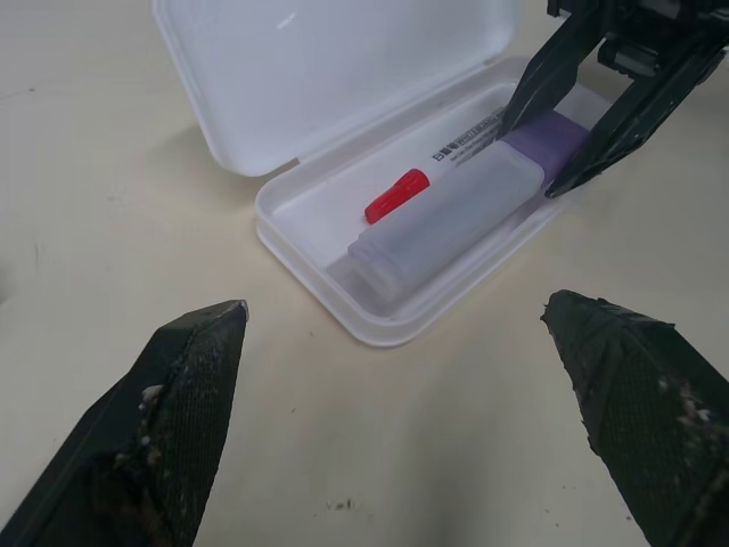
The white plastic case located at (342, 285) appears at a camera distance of 7.0 in.
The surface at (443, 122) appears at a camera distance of 9.3 in.
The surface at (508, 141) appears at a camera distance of 7.4 in.
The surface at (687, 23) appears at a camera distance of 6.4 in.
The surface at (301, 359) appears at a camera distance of 6.4 in.
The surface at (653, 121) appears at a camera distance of 6.7 in.
